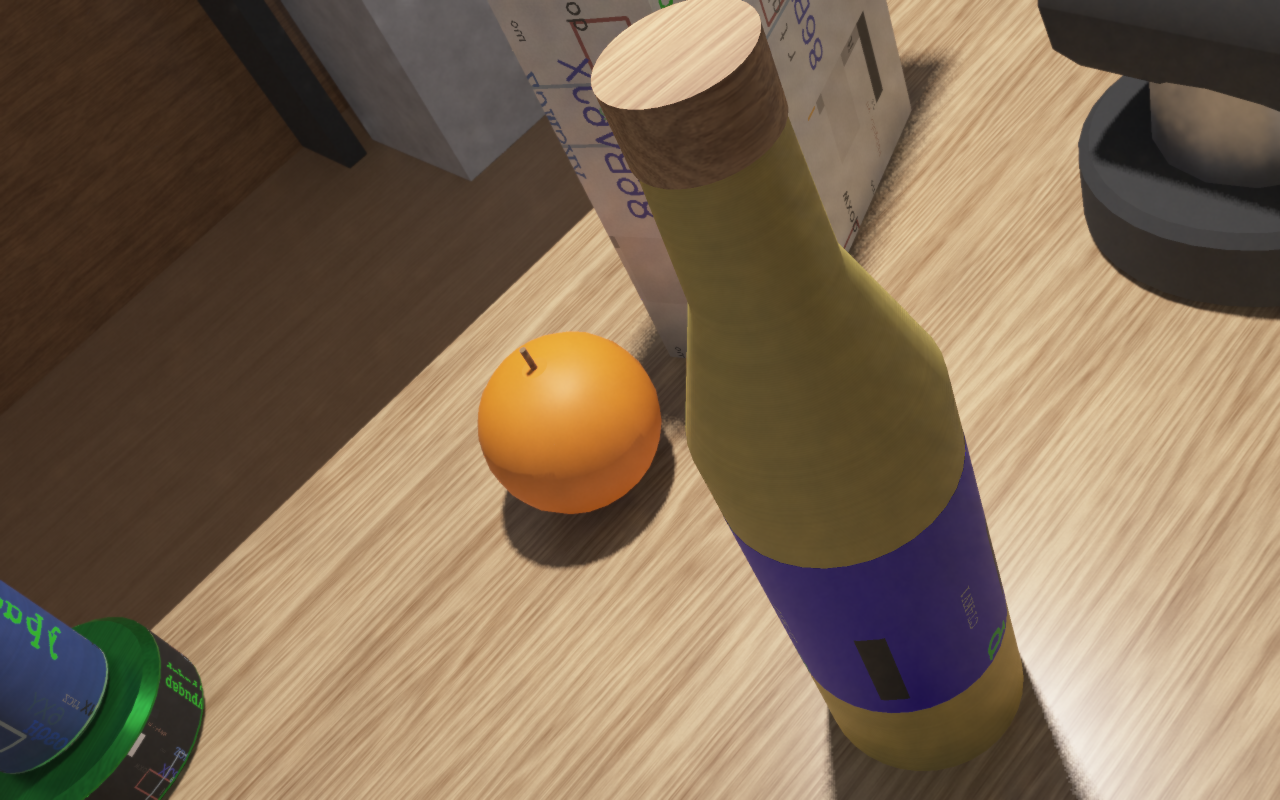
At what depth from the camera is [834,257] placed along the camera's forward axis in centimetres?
21.5

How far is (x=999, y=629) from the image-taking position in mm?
300

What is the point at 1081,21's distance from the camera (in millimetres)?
364

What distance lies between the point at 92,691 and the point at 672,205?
12.98 inches

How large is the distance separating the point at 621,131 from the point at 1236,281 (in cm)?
28.0

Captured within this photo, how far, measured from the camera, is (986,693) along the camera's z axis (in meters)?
0.31

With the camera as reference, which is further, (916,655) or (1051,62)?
(1051,62)

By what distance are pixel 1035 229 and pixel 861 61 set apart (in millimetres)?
100

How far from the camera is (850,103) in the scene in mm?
463

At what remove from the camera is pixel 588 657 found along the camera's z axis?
0.40m

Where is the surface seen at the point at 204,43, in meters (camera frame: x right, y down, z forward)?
(-0.989, -0.810, 2.560)

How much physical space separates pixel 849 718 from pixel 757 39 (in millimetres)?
208

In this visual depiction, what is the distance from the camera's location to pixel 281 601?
0.47 m

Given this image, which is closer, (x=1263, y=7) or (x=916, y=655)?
(x=916, y=655)

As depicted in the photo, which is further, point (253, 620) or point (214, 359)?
point (214, 359)

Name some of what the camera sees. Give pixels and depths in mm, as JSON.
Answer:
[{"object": "bottle", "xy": [814, 401], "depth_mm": 221}]

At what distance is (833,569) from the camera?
0.821ft

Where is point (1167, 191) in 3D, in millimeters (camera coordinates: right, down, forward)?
(183, -72, 391)
